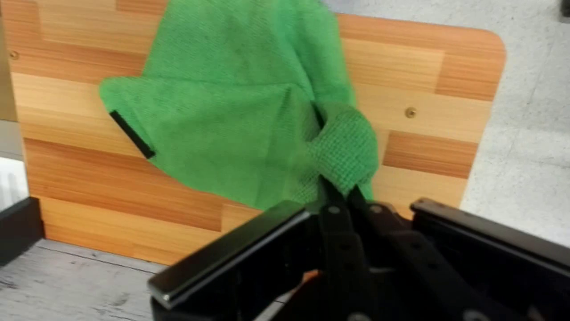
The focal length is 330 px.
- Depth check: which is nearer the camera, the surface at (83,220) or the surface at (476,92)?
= surface at (476,92)
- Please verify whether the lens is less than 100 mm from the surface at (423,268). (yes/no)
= Yes
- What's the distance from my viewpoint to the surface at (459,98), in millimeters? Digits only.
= 253
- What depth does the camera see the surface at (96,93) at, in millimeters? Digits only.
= 298
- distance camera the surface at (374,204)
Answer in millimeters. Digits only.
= 132
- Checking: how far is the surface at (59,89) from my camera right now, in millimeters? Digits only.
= 301
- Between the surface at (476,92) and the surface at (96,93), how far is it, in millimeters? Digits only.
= 322
